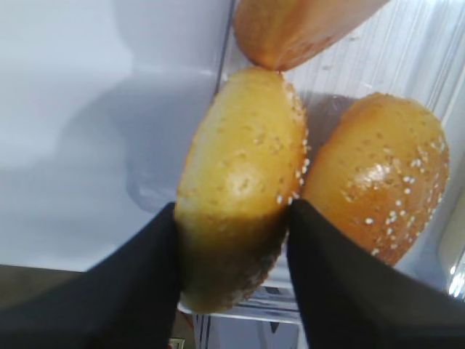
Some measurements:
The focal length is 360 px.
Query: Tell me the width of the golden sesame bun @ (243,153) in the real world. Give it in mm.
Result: I'd put it at 34 millimeters.
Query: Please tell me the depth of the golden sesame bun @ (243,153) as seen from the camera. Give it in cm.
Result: The depth is 9.7 centimeters.
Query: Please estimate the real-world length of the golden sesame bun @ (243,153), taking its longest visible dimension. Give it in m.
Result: Approximately 0.081 meters.
